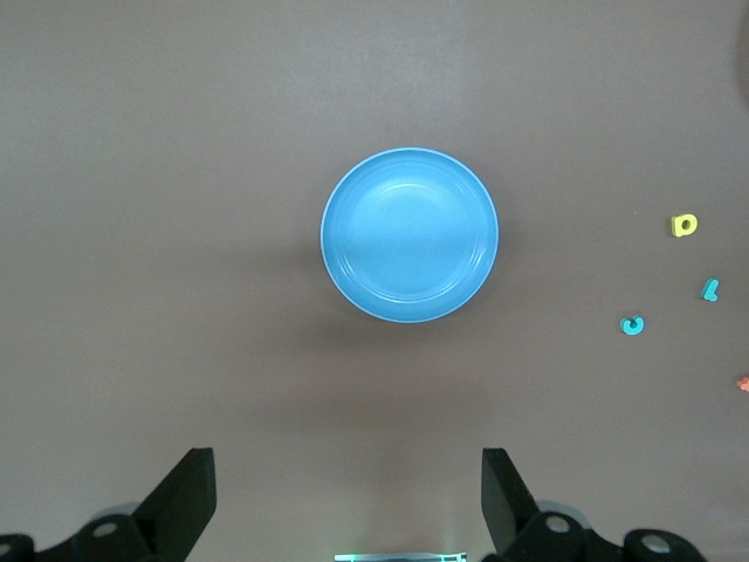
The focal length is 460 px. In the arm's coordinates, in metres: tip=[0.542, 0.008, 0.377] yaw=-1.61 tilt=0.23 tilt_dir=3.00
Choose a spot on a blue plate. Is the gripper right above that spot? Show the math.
Blue plate: at (411, 234)
Spot straight below the gripper: (375, 238)
Gap right in the picture ≈ 0.041 m
Gap up in the picture ≈ 0.004 m
Picture right, in the arm's axes = (cos(yaw), sin(yaw)) = (cos(-1.61), sin(-1.61)) = (-0.039, -0.999)
Picture up, in the arm's axes = (-sin(yaw), cos(yaw)) = (0.999, -0.039)
Move = gap right × picture right + gap up × picture up = 0.041 × (-0.039, -0.999) + 0.004 × (0.999, -0.039) = (0.002, -0.041) m
Target = tip + move = (0.542, 0.008) + (0.002, -0.041) = (0.544, -0.033) m
Distance to move = √(0.002² + (-0.041)²) = 0.041 m
Lined up (within 0.02 m)? 0.041 ≥ 0.02, so no
